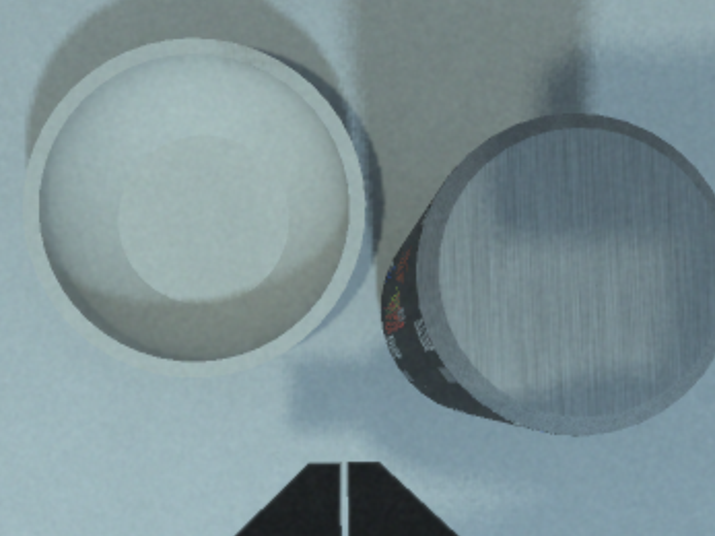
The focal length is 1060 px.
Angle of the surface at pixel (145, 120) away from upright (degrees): 50
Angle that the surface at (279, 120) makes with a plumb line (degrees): 43
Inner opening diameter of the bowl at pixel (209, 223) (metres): 0.088
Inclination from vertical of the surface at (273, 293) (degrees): 53
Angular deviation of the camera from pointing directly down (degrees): 6
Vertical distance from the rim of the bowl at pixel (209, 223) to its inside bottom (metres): 0.024
